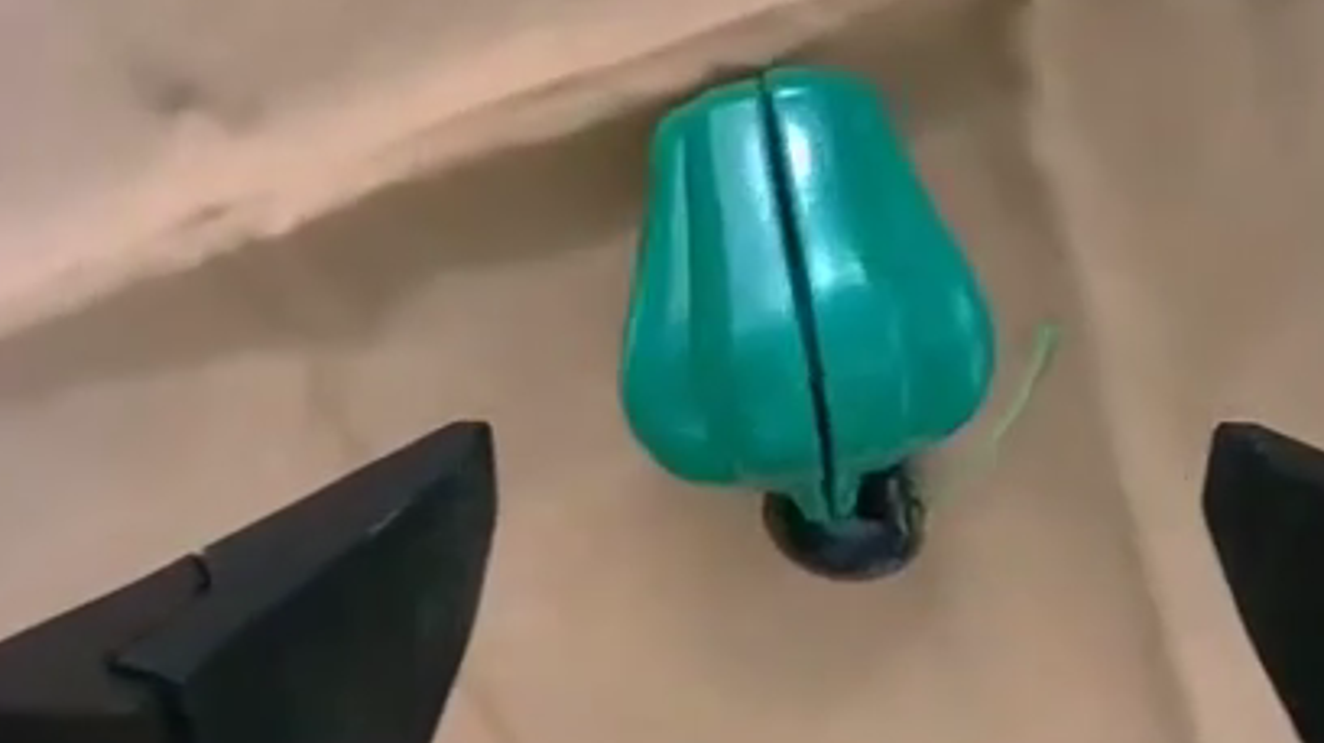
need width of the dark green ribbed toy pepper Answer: roughly 0.046 m
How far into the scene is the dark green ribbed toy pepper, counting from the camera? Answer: roughly 0.127 m
